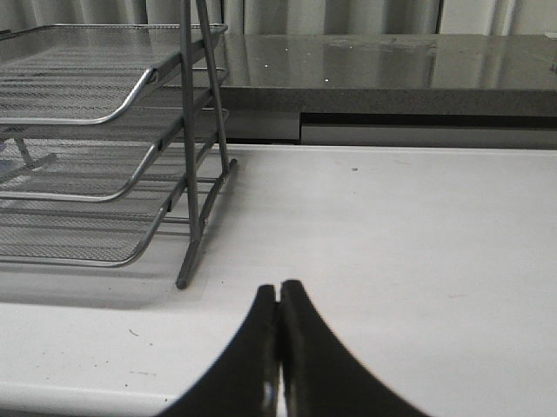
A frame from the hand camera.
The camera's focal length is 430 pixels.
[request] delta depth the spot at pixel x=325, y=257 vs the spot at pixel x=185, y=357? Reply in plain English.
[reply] Around 10.7 centimeters, I think.
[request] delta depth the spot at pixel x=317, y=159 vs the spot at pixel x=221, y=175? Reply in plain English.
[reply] Around 8.6 centimeters, I think.
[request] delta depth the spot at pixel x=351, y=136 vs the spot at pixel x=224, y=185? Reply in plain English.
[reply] Around 11.0 centimeters, I think.
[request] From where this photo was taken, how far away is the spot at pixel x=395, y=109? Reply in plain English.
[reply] The spot at pixel x=395, y=109 sits about 64.2 centimeters away.
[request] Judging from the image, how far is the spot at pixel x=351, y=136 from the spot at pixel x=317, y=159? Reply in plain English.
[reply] Close to 8.0 centimeters.
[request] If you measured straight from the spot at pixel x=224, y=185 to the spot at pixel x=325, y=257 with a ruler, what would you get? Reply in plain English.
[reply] Roughly 19.9 centimeters.
